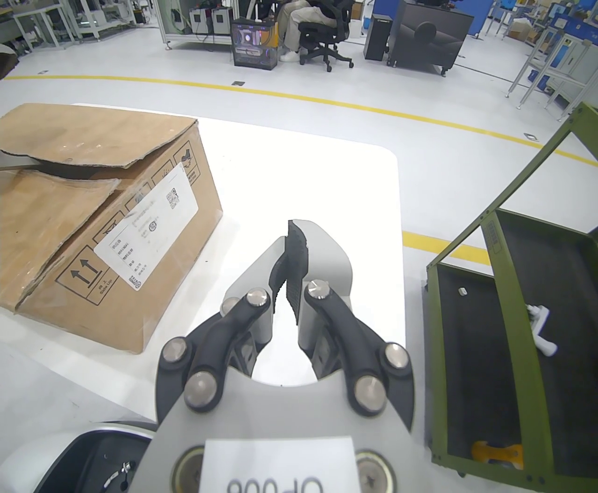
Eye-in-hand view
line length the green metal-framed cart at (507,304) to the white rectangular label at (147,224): 29 in
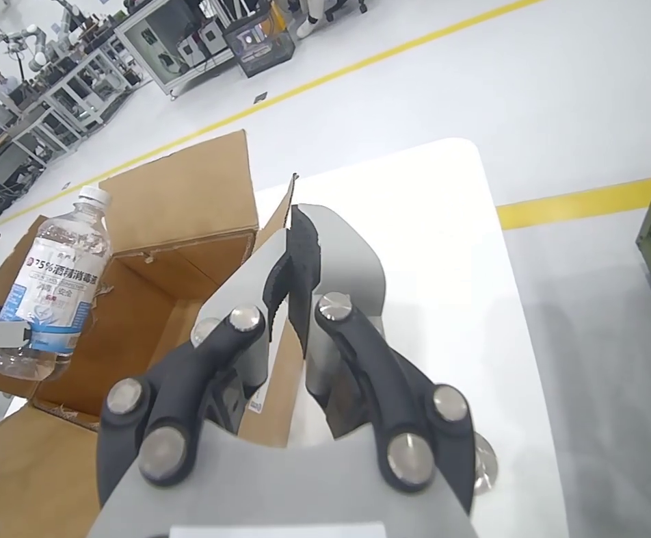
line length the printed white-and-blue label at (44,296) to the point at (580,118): 64 in
